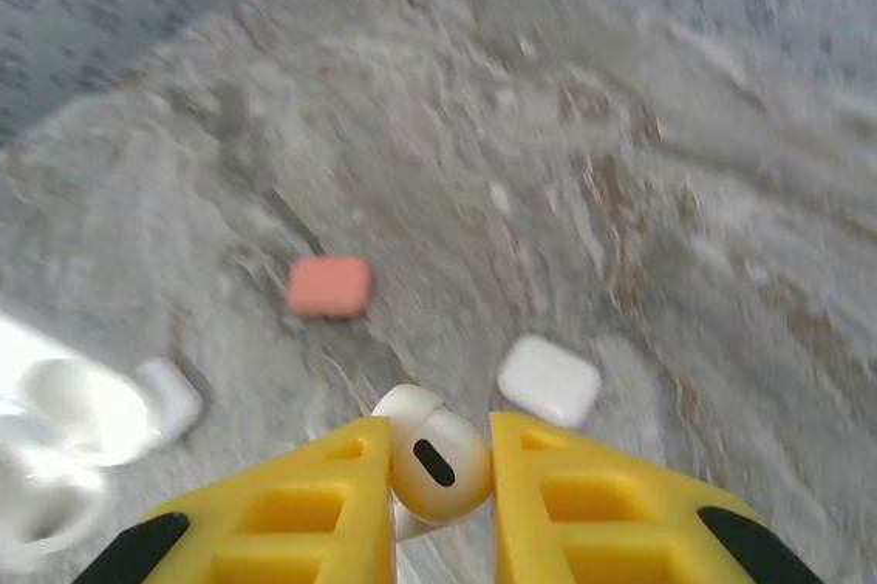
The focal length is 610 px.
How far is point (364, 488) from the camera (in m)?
0.069
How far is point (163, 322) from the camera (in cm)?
45.5
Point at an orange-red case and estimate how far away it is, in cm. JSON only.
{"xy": [327, 285], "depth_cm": 42.8}
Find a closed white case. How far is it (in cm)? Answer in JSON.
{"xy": [549, 379], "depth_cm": 36.4}
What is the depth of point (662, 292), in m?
0.407
